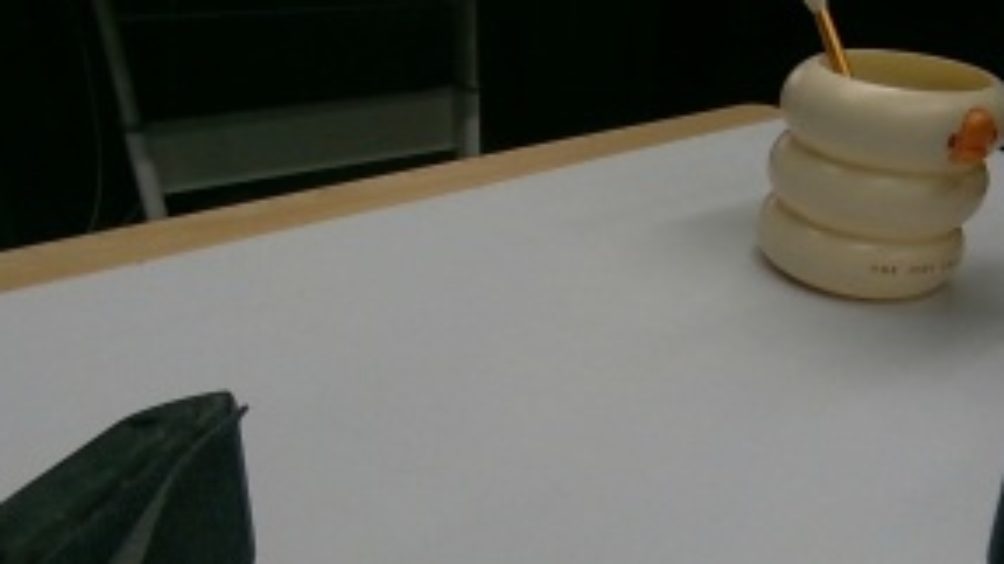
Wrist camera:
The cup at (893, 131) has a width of 9.6 centimetres.
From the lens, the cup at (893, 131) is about 31.8 centimetres away.
